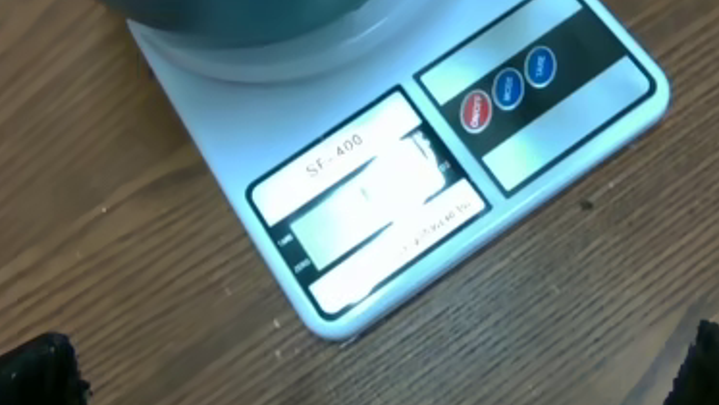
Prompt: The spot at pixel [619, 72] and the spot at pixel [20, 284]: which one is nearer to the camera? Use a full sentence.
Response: In this photo, of the spot at pixel [619, 72] and the spot at pixel [20, 284], the one closer to the camera is the spot at pixel [619, 72].

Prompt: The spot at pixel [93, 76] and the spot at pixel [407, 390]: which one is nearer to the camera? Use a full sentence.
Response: In this photo, of the spot at pixel [93, 76] and the spot at pixel [407, 390], the one closer to the camera is the spot at pixel [407, 390].

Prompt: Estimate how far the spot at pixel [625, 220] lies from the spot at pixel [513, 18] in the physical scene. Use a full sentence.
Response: The Euclidean distance from the spot at pixel [513, 18] to the spot at pixel [625, 220] measures 3.3 in.

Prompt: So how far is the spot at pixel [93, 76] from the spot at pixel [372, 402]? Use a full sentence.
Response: Measured point to point, the spot at pixel [93, 76] and the spot at pixel [372, 402] are 7.3 in apart.

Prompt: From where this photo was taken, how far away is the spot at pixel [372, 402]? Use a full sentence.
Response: From where the picture was taken, the spot at pixel [372, 402] is about 8.5 in away.

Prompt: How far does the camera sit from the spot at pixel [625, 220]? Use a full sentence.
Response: Looking through the camera, the spot at pixel [625, 220] is about 8.5 in away.

